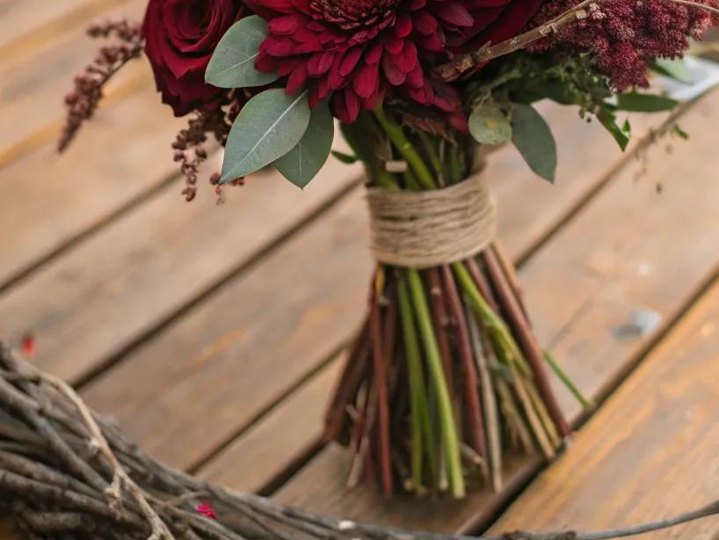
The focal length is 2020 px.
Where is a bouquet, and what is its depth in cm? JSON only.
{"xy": [413, 7], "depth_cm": 83.3}
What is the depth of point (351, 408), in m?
1.004
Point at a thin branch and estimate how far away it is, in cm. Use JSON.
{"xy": [562, 23], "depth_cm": 83.7}
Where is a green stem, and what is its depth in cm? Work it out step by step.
Location: (439, 383)
Opposite edges: (412, 267), (461, 494)
Size in the image = sqrt((461 - 412)^2 + (494 - 267)^2) = 232 px
Physical size ≈ 11.0 cm
Depth = focal length * physical size / size in the image = 2020 * 11.0 / 232 = 95.8 cm
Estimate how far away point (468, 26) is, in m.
0.837
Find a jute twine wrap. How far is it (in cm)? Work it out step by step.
Location: (431, 223)
Opposite edges: (368, 232), (496, 212)
Size in the image = sqrt((496 - 368)^2 + (232 - 212)^2) = 130 px
Physical size ≈ 6.0 cm
Depth = focal length * physical size / size in the image = 2020 * 6.0 / 130 = 93.2 cm
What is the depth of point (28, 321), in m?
1.112
